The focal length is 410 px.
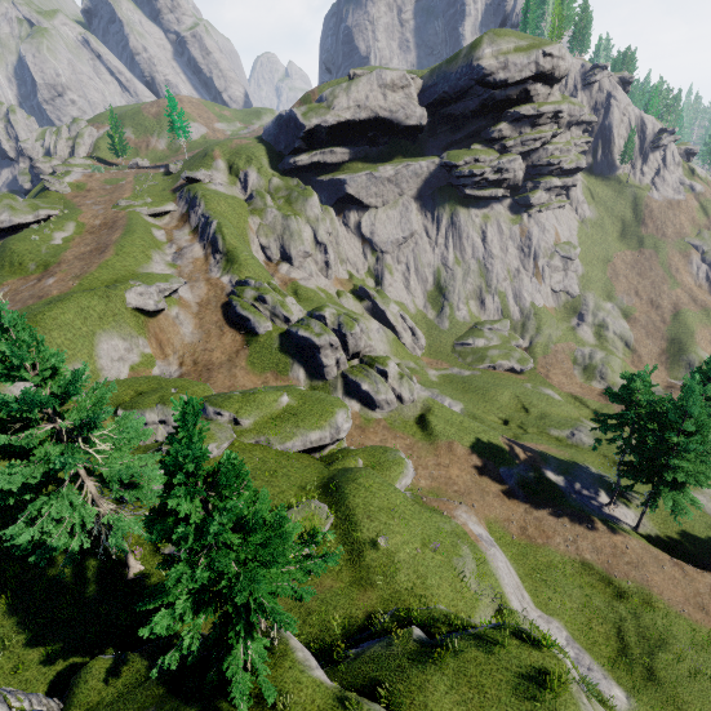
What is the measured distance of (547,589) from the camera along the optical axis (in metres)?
26.3

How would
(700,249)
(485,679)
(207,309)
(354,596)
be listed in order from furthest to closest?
(700,249), (207,309), (354,596), (485,679)

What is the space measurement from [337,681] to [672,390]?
6488 cm

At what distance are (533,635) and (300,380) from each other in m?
28.6

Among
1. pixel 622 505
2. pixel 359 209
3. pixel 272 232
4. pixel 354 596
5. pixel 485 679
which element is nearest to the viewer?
pixel 485 679

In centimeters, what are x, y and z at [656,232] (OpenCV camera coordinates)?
(5423, -2211, 7631)

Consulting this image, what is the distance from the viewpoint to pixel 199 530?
344 inches

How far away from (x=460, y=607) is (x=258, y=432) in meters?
14.2

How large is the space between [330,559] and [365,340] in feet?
97.3

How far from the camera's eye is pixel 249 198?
2450 inches

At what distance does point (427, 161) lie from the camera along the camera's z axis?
66568 millimetres

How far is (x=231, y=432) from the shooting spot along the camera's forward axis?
24.2 m

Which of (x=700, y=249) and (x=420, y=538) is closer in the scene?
(x=420, y=538)

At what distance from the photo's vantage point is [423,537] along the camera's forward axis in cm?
1948

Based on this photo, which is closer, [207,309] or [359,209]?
[207,309]

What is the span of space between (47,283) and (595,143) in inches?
3635

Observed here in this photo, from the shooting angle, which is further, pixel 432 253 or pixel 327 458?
pixel 432 253

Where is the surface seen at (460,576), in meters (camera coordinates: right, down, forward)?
(4.71, 10.00, 18.68)

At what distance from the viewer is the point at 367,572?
1780 cm

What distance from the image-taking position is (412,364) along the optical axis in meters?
58.1

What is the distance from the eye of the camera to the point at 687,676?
2172cm

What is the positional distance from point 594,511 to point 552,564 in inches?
268

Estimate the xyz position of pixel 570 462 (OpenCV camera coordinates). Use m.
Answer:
(20.21, 10.09, 39.18)
